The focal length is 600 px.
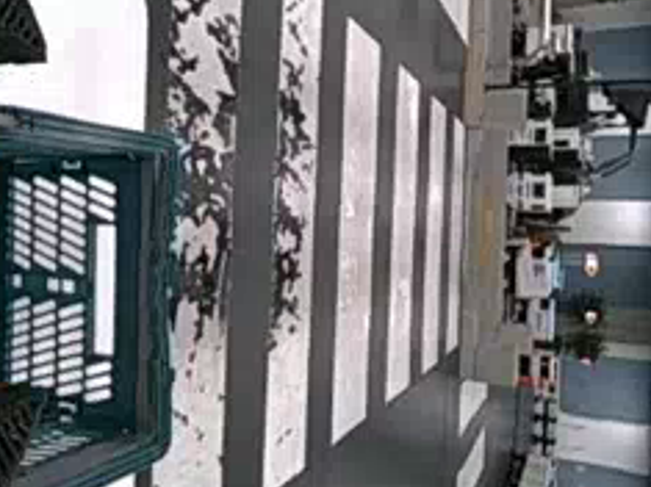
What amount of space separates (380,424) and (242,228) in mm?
2209

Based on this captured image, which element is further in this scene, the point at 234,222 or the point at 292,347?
the point at 292,347

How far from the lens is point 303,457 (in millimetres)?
2835

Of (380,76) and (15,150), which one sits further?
(380,76)

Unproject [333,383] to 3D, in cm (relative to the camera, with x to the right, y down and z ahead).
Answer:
(3.2, 72.5, 316.4)

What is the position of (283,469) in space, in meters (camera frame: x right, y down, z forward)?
(-0.190, 0.988, 2.652)

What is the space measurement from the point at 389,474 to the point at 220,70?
3150 millimetres

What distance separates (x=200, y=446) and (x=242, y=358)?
14.28 inches

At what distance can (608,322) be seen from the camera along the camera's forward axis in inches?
559.80

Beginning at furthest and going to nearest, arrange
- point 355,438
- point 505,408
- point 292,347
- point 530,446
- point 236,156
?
point 530,446
point 505,408
point 355,438
point 292,347
point 236,156

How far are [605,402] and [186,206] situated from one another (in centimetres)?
1456.8

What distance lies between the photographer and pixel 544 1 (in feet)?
30.77

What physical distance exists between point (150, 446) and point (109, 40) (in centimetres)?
36.8

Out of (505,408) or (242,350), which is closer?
(242,350)

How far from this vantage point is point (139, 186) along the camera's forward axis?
37.2 cm

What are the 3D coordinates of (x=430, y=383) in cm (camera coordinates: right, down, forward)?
(86.9, 118.2, 524.1)

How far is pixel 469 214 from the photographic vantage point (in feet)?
21.34

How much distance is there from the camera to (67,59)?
487mm

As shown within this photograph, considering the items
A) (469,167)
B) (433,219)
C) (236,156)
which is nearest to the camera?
(236,156)

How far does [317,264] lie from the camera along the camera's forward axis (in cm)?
289.2

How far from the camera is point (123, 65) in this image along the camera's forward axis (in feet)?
1.81

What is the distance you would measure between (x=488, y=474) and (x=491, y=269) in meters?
3.49

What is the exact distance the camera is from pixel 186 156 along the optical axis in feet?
6.18
